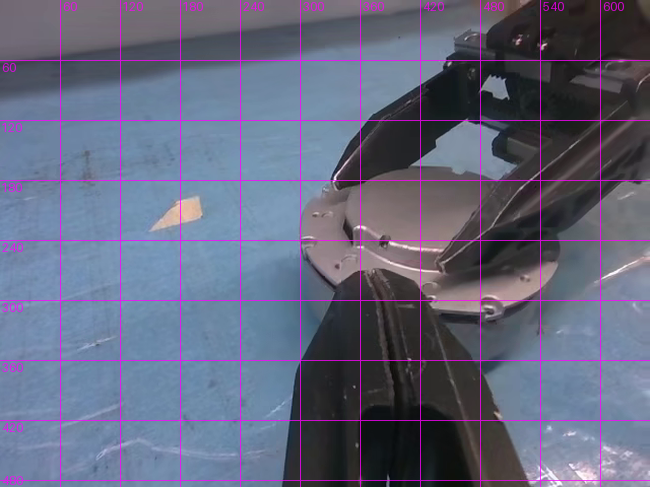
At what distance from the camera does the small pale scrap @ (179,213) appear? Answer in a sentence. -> Looking through the camera, the small pale scrap @ (179,213) is about 0.228m away.
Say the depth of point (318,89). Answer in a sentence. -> Point (318,89) is at a depth of 0.375m.
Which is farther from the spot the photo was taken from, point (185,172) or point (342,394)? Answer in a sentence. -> Measured from the camera, the farther of point (185,172) and point (342,394) is point (185,172).
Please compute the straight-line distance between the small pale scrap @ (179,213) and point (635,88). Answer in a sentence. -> The estimated distance from point (635,88) to the small pale scrap @ (179,213) is 0.209m.
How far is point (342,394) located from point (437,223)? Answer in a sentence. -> The 3D distance between point (342,394) and point (437,223) comes to 0.090m.
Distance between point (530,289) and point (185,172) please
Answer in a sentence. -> The actual distance between point (530,289) and point (185,172) is close to 0.218m.
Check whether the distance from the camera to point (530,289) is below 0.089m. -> no
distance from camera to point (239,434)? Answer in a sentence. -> From the lens, point (239,434) is about 0.130m away.
